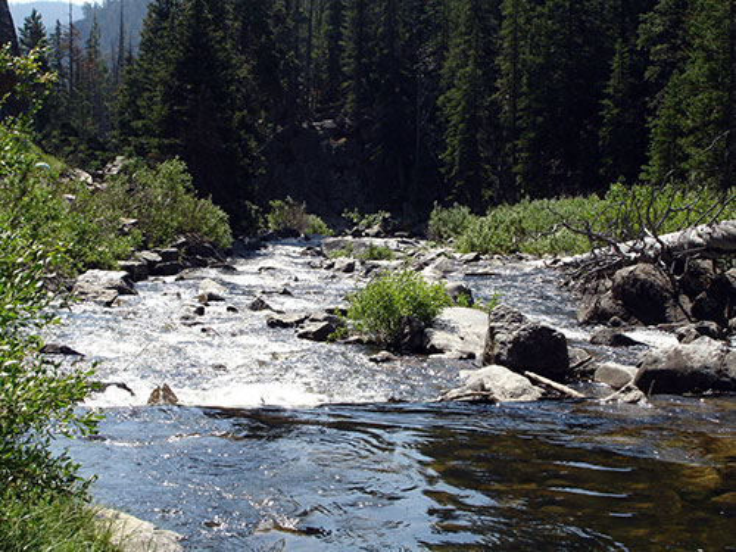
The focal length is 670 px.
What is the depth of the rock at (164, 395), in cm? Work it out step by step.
Opposite edges: (147, 400), (178, 400)
Physical size ~ 31.6 cm
Apparent size = 178 - 147 = 31 px
Depth = focal length * physical size / apparent size = 670 * 31.6 / 31 = 683.0 cm
